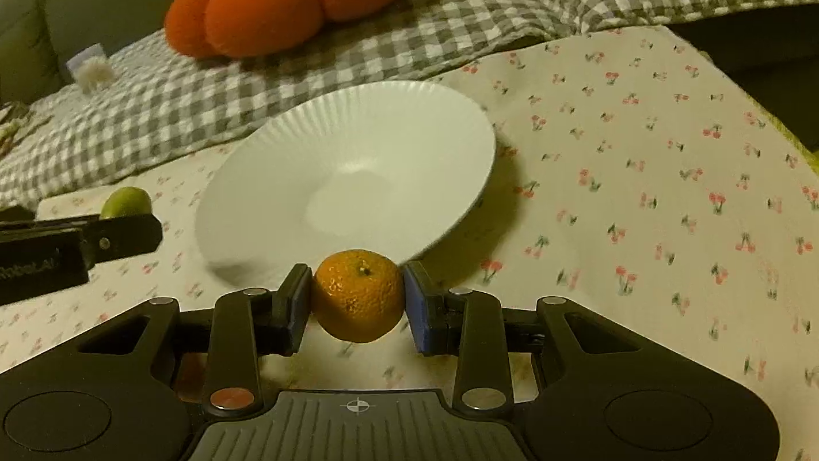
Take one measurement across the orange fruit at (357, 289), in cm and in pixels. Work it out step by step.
Real span ~ 3.0 cm
Endpoints: (357, 249), (357, 342)
Apparent span = 342 - 249 = 93 px
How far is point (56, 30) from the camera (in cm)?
92.8
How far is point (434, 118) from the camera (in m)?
0.309
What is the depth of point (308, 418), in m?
0.054
